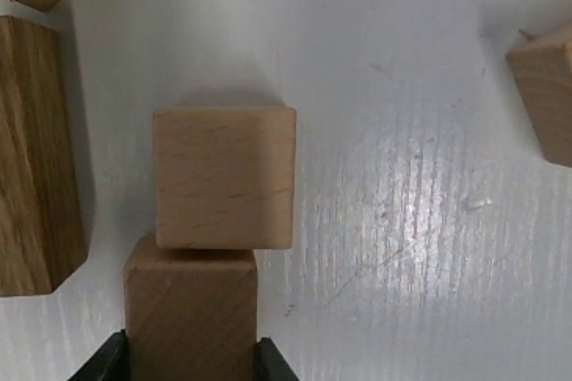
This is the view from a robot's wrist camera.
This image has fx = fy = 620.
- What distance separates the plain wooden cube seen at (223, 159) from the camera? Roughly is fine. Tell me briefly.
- Roughly 5 inches from the viewpoint.
